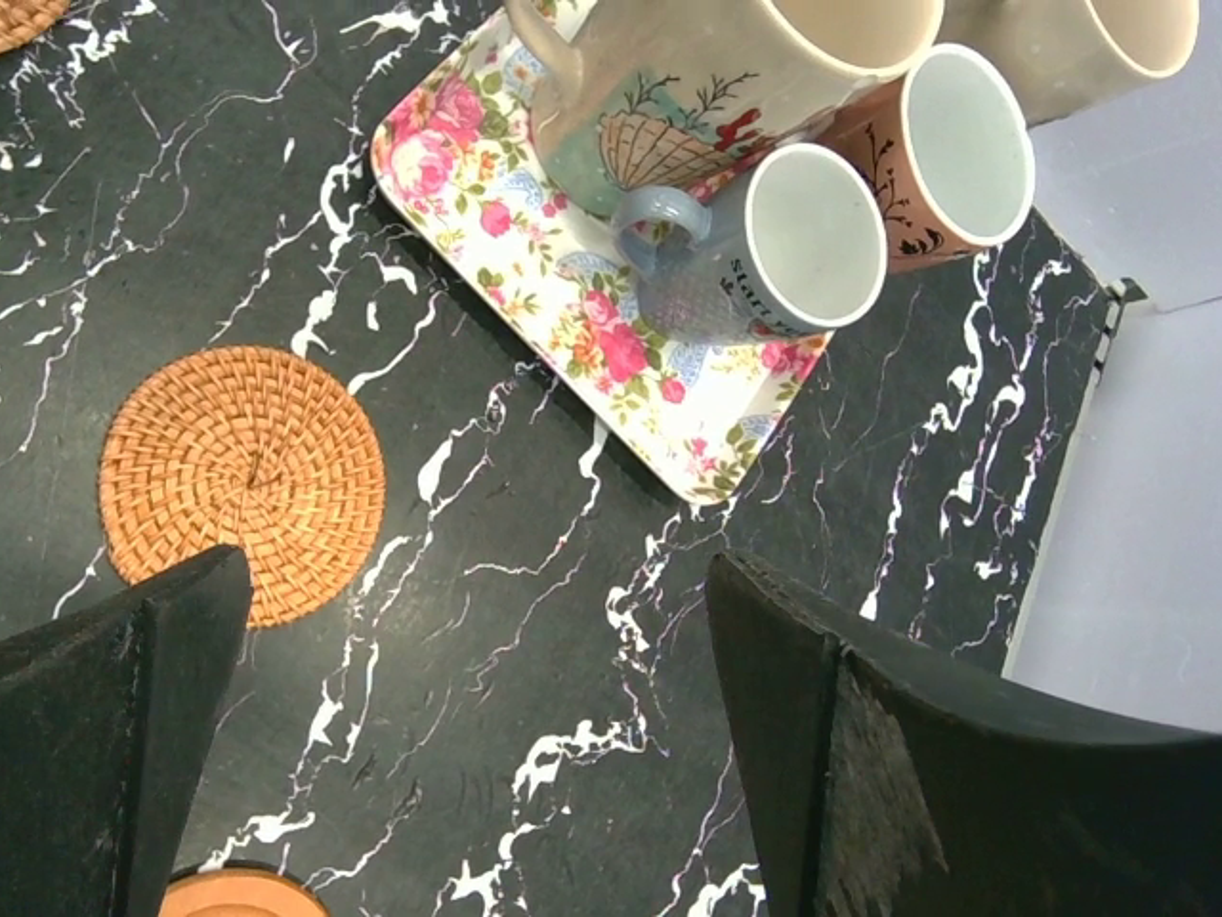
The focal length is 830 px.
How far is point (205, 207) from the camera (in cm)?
29.6
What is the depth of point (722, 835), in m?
0.369
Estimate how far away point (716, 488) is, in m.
0.369
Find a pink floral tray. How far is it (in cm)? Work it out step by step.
Pixel: (690, 402)
Edges: (420, 85), (770, 433)
Apparent size = √((770 - 420)² + (433 - 85)²) = 494 px
Physical size ≈ 21.3 cm
Distance = focal length · physical size / apparent size = 830 · 21.3 / 494 = 35.8 cm
